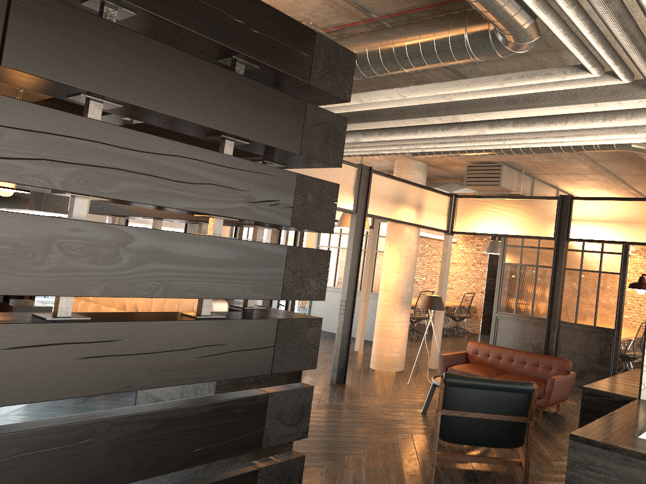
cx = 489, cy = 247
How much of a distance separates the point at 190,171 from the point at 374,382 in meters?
4.92

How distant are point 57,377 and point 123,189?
0.74 metres

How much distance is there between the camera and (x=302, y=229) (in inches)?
112

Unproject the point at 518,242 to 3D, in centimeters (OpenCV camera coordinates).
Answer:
(49, -8, 880)

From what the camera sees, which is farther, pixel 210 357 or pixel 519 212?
pixel 519 212

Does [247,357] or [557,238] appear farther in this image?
[557,238]

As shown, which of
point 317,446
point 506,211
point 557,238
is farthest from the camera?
point 506,211

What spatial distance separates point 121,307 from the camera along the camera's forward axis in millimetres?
3238

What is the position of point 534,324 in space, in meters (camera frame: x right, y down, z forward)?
(0.73, 1.26, 8.49)

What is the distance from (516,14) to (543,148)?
8.14 ft

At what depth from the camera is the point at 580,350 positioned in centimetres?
804

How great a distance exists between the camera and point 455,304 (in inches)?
508

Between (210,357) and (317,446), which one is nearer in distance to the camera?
(210,357)

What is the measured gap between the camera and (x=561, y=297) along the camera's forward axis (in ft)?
23.5

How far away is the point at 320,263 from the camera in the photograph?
295cm

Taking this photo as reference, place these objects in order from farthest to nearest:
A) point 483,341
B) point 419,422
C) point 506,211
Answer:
point 483,341, point 506,211, point 419,422

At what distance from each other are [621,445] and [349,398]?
4138mm

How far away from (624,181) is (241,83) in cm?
602

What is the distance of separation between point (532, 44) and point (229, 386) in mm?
2326

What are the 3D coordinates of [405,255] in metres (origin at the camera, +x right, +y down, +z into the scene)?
(-1.23, 0.12, 7.67)

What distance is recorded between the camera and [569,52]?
140 inches

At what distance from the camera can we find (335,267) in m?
11.0

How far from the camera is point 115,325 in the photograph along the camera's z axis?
2.10 metres
